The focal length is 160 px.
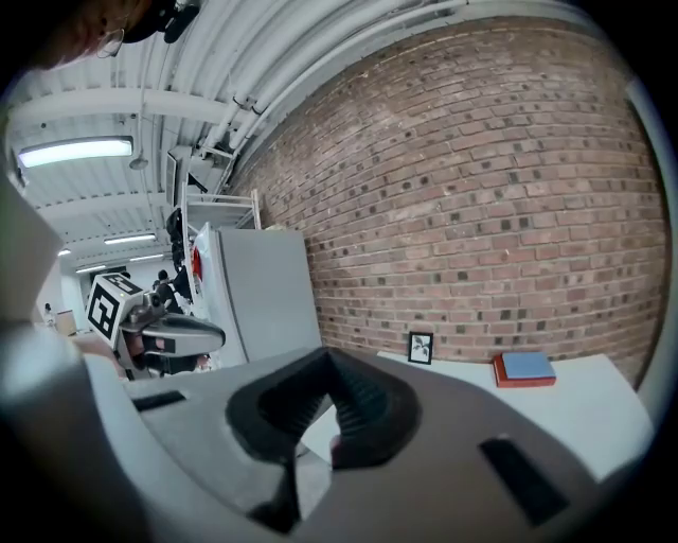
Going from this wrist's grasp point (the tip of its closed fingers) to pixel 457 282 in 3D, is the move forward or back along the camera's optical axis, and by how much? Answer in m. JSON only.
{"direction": "forward", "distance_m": 0.454}

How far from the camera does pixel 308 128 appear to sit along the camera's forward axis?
865 millimetres

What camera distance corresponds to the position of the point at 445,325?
1.977 feet

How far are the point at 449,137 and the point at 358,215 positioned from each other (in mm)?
550

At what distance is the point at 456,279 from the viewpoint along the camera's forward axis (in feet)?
1.840

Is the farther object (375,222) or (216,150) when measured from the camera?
(216,150)

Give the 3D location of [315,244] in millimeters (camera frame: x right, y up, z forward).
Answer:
(-121, 159, 990)

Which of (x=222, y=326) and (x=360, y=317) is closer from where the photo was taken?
(x=222, y=326)

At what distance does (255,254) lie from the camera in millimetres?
699

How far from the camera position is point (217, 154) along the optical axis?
1.159 m

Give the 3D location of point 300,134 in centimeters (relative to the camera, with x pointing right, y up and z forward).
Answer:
(-23.9, 95.1, 91.4)

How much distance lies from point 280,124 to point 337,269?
1.295 m

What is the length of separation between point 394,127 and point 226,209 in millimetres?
1282

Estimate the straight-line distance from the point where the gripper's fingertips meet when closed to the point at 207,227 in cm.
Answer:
68.2

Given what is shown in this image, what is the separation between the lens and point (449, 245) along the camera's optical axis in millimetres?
560

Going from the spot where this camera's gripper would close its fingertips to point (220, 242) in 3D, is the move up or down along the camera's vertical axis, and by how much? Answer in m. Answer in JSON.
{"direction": "up", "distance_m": 0.166}

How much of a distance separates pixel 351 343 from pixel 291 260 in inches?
24.08

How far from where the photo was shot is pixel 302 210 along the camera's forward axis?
1012mm

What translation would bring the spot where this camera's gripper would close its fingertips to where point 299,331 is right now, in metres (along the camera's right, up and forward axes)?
(-0.191, -0.295, 0.755)

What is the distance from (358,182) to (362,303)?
63.3cm

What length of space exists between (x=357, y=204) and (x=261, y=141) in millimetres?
1269

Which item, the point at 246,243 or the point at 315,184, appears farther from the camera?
the point at 315,184

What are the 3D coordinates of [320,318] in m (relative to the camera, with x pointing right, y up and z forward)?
(-0.096, -0.334, 1.065)

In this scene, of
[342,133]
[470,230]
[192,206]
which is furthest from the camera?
[192,206]

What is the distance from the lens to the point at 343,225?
2.776 ft

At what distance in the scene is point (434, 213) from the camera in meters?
0.574

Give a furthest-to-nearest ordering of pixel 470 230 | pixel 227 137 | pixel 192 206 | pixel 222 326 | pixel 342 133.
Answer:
1. pixel 227 137
2. pixel 192 206
3. pixel 342 133
4. pixel 222 326
5. pixel 470 230
